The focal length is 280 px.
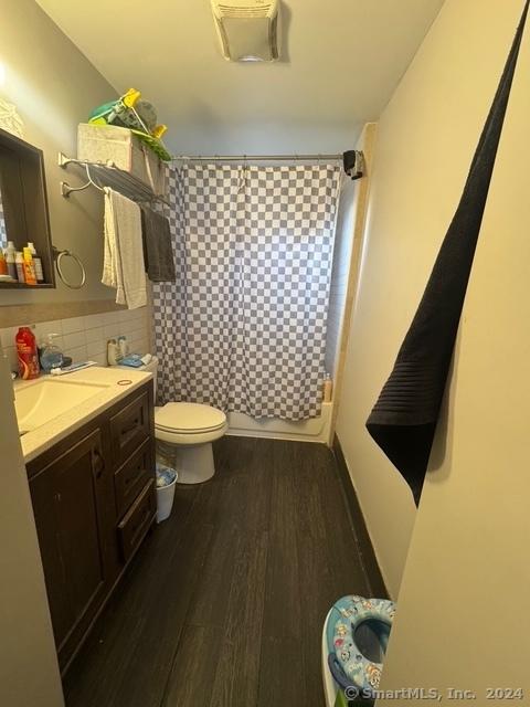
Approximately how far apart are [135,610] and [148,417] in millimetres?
746

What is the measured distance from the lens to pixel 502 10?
27.5 inches

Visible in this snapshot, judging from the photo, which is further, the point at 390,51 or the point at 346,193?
the point at 346,193

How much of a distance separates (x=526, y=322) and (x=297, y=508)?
5.36ft

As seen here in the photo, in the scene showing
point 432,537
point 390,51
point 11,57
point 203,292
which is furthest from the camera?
point 203,292

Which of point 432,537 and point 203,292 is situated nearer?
point 432,537

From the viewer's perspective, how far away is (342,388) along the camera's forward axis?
83.4 inches

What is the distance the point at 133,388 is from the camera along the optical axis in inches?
43.6

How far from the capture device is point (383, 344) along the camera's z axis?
1.32 metres

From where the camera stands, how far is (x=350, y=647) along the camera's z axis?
0.81 m

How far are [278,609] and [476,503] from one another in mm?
1126

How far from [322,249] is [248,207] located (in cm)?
60

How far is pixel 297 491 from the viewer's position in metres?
1.81

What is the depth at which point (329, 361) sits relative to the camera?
8.02 feet

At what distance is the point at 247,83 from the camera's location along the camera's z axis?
141 centimetres

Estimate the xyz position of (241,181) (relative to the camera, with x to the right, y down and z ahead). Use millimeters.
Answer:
(-163, -1176, 1922)

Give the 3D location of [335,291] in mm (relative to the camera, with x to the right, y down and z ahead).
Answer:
(586, -521, 2344)

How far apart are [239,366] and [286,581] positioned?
138cm

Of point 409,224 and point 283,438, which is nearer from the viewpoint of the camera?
point 409,224

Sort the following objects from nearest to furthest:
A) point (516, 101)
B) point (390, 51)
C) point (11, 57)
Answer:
point (516, 101) → point (11, 57) → point (390, 51)

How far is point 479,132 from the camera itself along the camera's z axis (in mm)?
755

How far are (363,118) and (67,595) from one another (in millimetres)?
2580

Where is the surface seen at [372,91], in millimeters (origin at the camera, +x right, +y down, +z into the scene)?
(560, -1363, 1459)
